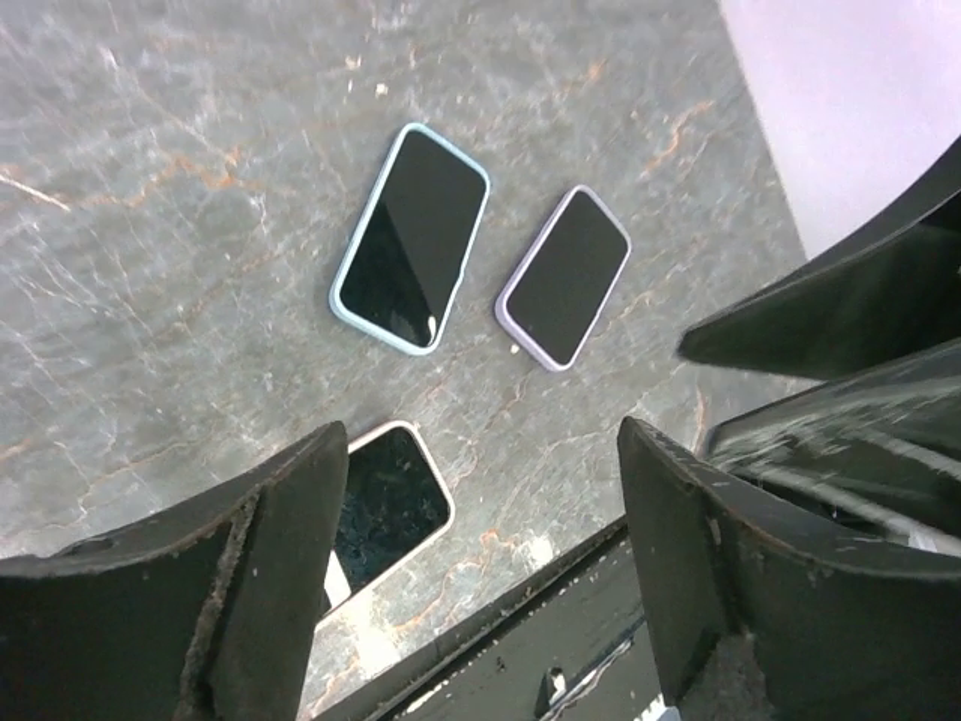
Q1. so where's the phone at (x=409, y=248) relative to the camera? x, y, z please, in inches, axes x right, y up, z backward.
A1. (-2.0, 2.9, -15.0)

